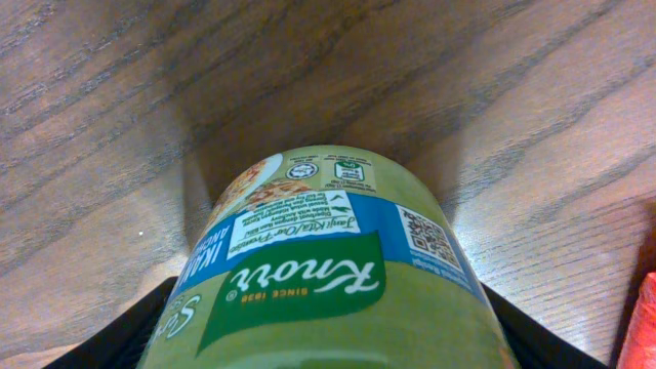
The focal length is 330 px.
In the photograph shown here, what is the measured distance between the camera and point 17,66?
75mm

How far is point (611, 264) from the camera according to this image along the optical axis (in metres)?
0.107

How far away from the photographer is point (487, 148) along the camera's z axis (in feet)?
0.281

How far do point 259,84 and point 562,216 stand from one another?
9.3 centimetres

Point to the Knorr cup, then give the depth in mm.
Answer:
(328, 277), 53 mm

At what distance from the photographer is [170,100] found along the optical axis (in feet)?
0.261

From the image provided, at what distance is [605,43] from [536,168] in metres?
0.032

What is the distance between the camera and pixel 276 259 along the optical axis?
5.7 centimetres

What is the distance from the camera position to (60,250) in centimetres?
10.5

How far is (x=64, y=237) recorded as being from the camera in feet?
0.335

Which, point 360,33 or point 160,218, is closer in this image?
point 360,33

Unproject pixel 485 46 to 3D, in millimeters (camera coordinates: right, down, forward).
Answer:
(35, -30, 73)

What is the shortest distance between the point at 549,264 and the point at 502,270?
15 millimetres

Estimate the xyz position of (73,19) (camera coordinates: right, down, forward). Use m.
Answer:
(-0.054, -0.035, 0.070)

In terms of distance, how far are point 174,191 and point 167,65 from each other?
0.035 metres

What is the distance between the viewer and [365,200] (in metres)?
0.068

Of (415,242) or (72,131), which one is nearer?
(415,242)
